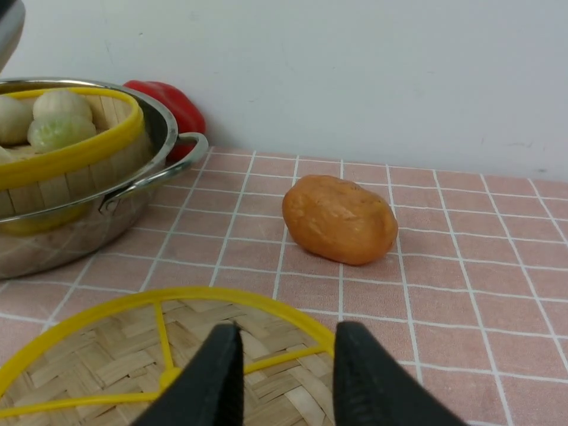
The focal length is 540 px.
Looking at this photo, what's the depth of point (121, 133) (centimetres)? Point (121, 133) lies at roughly 39.2 cm from the camera.
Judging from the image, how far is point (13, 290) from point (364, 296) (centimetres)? Point (13, 290) and point (364, 296) sit about 24.4 cm from each other.
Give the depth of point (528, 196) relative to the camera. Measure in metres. Along the camera's viewing axis, point (528, 196) is 0.529 m out.
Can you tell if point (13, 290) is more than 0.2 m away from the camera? Yes
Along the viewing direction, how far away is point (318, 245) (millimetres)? The depth of point (318, 245) is 400 mm.
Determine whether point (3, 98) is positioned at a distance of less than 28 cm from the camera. No
